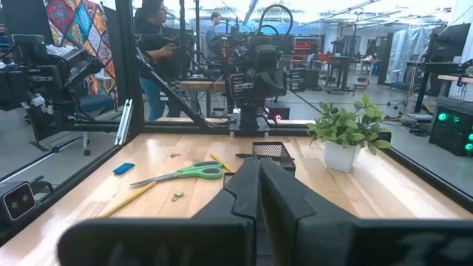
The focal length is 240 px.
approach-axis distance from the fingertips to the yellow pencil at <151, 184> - 30 centimeters
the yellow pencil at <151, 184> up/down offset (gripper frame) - down 20 centimeters
